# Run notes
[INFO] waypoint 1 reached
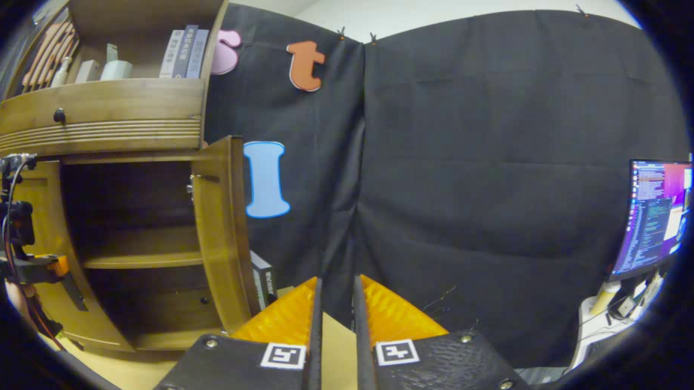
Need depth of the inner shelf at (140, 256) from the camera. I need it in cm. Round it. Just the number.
36

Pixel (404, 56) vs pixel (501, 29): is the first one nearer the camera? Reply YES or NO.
NO.

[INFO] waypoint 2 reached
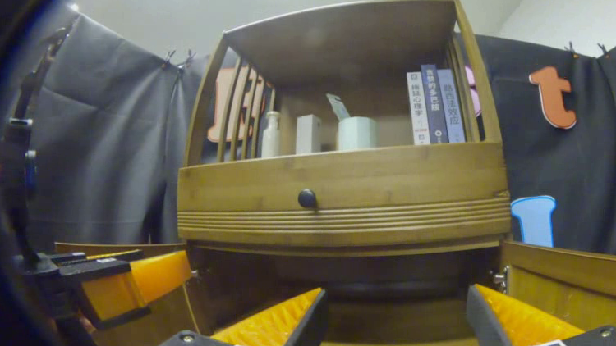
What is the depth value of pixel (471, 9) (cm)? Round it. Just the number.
181

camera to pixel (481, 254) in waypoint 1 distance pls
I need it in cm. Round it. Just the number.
70

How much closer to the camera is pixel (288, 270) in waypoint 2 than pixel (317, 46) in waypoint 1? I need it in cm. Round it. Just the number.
24

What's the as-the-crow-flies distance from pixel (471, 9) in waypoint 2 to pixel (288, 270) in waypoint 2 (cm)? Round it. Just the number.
292

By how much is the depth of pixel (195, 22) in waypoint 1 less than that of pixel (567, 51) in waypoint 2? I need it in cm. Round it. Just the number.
11

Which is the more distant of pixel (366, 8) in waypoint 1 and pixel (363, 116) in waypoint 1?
pixel (366, 8) in waypoint 1

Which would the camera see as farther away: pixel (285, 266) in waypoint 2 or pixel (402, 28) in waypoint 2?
pixel (285, 266) in waypoint 2

